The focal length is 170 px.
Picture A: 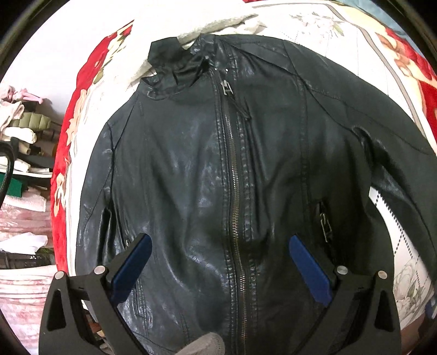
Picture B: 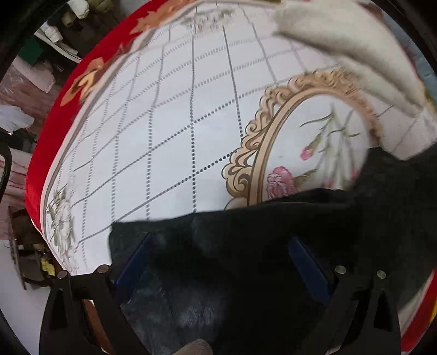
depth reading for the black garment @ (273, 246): 123 millimetres
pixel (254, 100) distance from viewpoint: 181 millimetres
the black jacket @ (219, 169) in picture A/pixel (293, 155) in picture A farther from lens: the black jacket @ (219, 169) in picture A
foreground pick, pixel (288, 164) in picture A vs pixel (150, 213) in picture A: pixel (288, 164) in picture A
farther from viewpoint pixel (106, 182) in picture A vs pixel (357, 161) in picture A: pixel (106, 182) in picture A
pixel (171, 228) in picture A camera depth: 208 millimetres
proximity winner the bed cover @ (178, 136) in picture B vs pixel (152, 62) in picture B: the bed cover @ (178, 136) in picture B
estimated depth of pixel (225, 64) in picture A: 212 millimetres
